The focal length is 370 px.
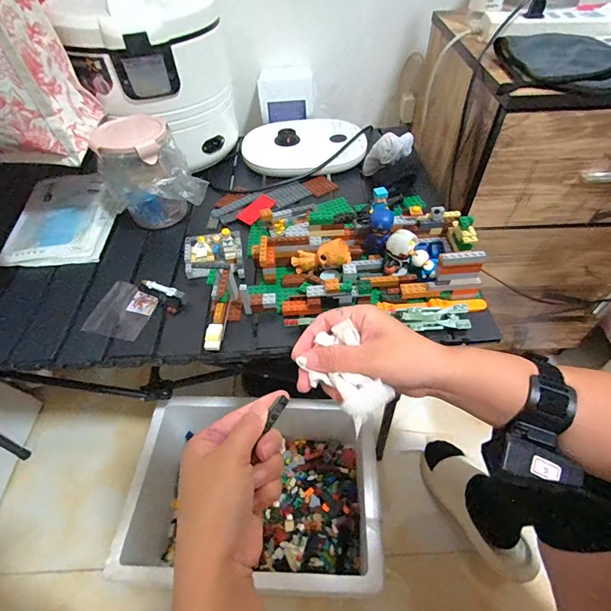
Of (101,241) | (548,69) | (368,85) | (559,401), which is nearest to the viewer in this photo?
(559,401)

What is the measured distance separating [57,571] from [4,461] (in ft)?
0.91

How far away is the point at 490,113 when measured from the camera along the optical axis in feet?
1.66

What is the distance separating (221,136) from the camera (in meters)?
0.68

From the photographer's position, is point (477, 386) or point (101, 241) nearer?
point (477, 386)

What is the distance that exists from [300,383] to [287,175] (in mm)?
467

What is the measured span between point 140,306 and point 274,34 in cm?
73.8

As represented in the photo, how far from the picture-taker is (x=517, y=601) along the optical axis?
0.71 metres

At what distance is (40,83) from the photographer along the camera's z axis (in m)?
0.48

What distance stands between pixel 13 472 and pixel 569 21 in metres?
1.36

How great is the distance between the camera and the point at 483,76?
52.7cm

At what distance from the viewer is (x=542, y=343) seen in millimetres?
900

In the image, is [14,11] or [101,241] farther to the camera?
[101,241]

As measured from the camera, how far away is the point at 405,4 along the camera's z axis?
0.74 m

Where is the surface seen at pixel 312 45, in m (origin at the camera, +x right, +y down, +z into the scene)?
(0.016, -0.607, 0.864)

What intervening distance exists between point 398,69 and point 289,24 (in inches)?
10.63

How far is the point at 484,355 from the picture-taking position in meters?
0.32

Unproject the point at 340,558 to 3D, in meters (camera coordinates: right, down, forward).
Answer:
(0.064, 0.458, 0.675)

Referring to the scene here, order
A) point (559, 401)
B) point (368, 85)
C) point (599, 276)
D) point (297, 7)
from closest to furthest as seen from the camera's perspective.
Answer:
point (559, 401) → point (599, 276) → point (297, 7) → point (368, 85)

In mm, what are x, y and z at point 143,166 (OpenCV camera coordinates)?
(-225, -194, 518)

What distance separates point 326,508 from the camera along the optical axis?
70.4 centimetres

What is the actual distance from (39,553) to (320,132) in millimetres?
996

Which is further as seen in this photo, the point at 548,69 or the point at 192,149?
the point at 192,149
